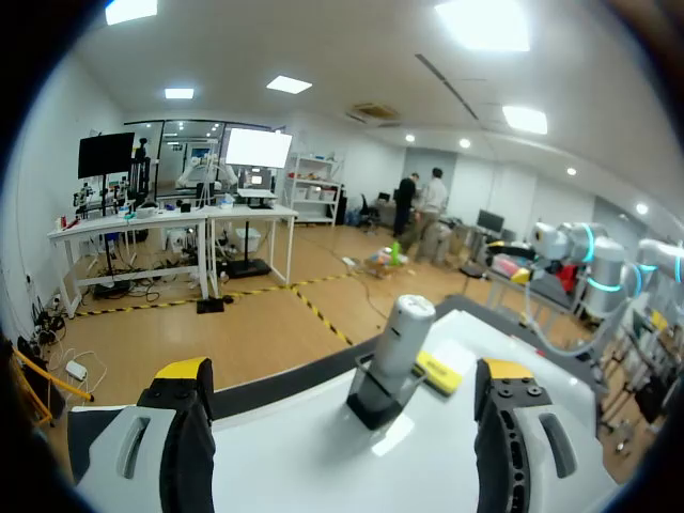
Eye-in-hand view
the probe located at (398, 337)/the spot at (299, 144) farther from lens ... The spot at (299, 144)
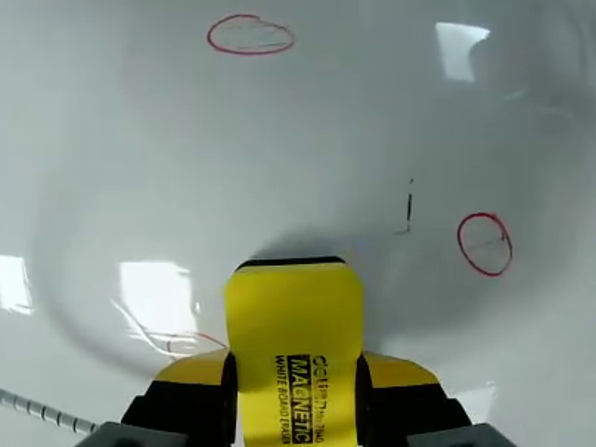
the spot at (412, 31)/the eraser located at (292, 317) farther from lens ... The spot at (412, 31)
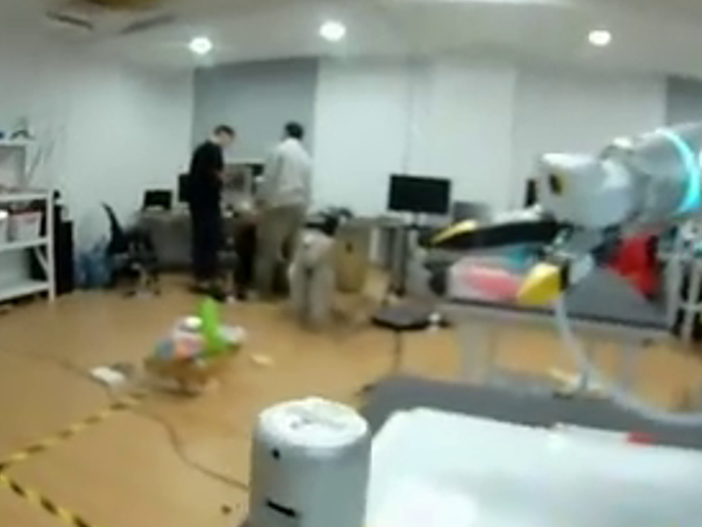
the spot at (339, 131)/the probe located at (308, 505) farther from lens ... The spot at (339, 131)
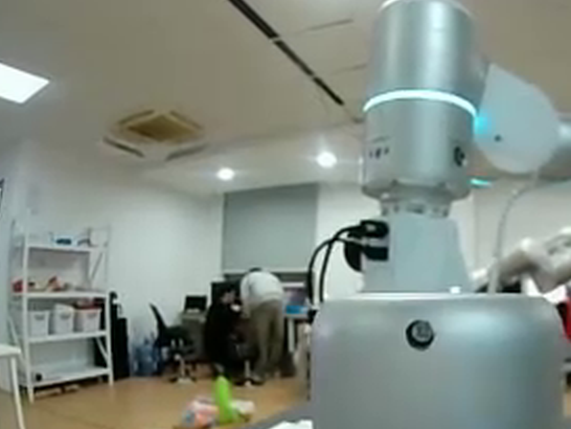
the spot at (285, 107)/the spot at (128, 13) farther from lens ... The spot at (285, 107)
